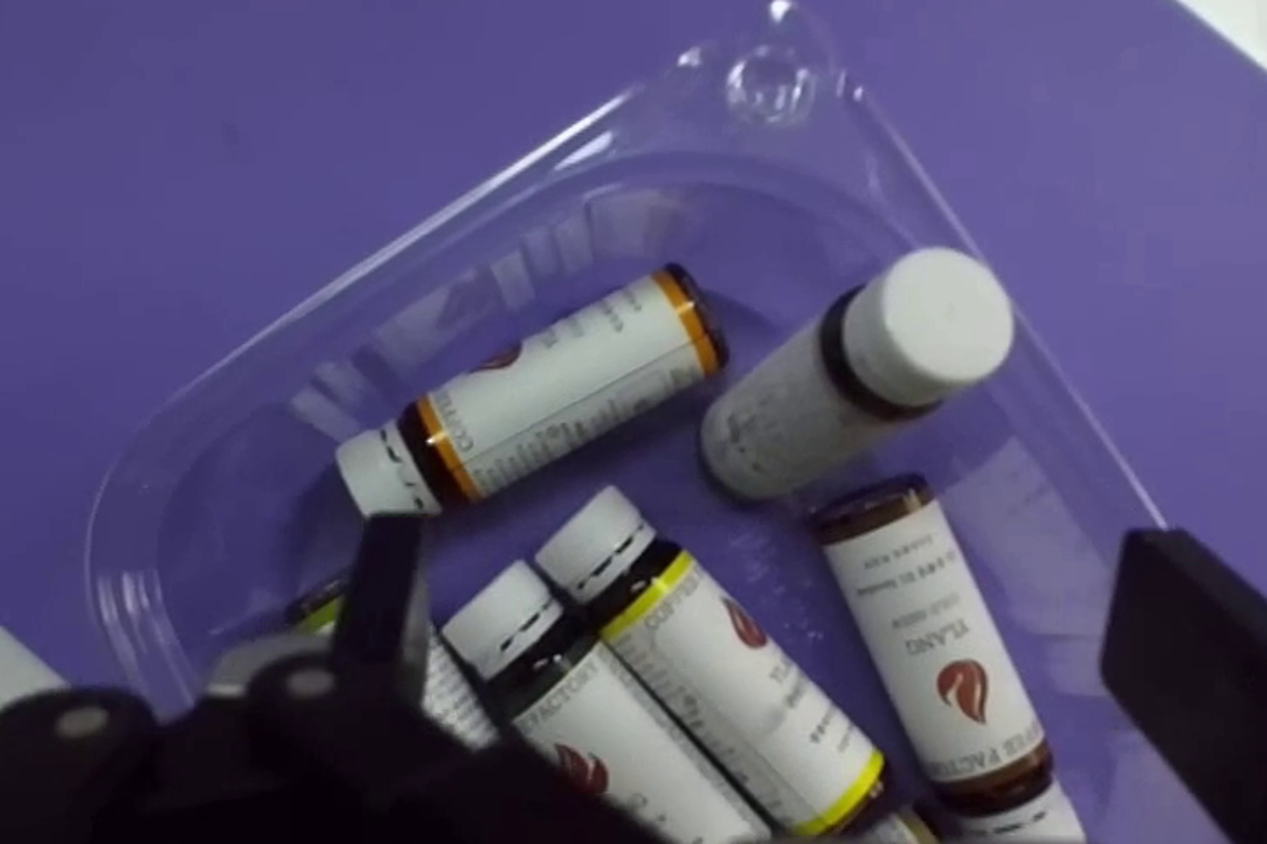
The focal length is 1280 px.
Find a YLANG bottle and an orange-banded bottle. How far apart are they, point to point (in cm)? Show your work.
YLANG bottle: pixel (930, 643), depth ≈ 23.9 cm
Orange-banded bottle: pixel (572, 392), depth ≈ 24.6 cm
Difference across the image ≈ 8.2 cm
Depth difference = 24.6 − 23.9 = 0.7 cm
Distance = √(difference across the image² + depth difference²) = √(8.2² + 0.7²) = 8.2 cm
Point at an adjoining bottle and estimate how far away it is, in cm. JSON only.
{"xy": [645, 766], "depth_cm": 23.9}
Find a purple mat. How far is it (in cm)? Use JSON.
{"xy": [318, 16], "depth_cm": 27.4}
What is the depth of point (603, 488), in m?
0.266
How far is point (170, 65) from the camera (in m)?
0.274
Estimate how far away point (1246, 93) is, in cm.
27.0
